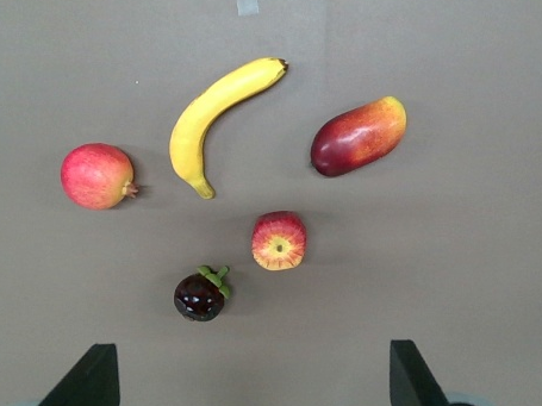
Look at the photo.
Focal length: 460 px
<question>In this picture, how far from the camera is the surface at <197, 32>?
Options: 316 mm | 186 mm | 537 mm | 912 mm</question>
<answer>537 mm</answer>
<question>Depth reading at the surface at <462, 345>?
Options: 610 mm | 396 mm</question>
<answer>610 mm</answer>
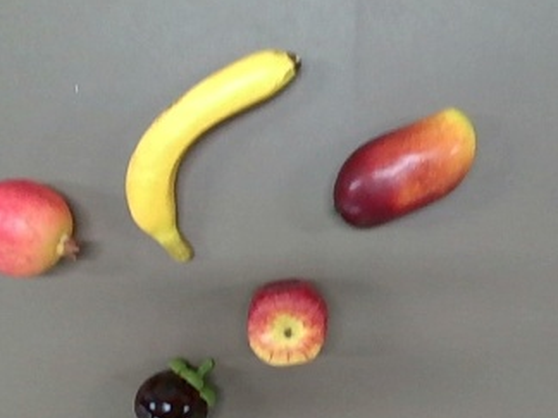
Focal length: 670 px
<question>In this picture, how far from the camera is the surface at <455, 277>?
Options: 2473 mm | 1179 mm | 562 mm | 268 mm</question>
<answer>562 mm</answer>
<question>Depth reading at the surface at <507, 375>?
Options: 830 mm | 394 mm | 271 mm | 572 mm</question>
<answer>572 mm</answer>
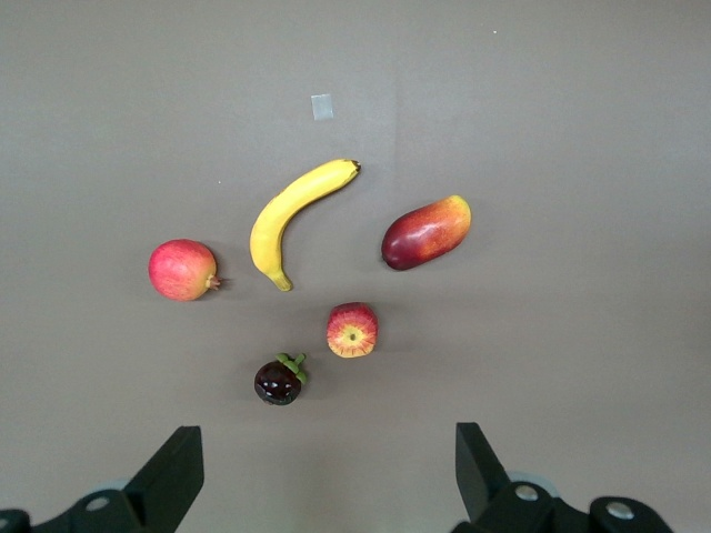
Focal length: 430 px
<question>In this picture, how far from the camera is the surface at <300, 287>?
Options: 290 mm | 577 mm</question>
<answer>577 mm</answer>
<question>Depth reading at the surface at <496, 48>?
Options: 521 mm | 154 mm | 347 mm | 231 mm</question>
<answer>521 mm</answer>
